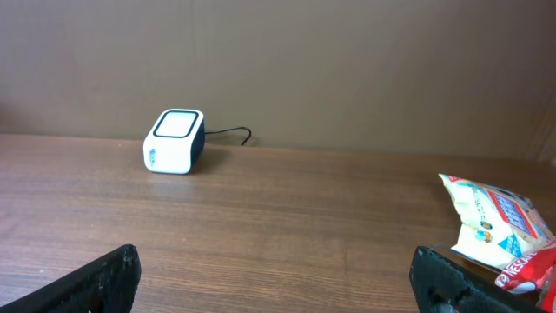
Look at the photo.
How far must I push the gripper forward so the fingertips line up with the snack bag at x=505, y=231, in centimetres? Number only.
19.4
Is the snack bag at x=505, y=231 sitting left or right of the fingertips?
right
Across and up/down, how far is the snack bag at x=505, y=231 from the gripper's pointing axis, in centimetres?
right: 27.2 / down: 14.8
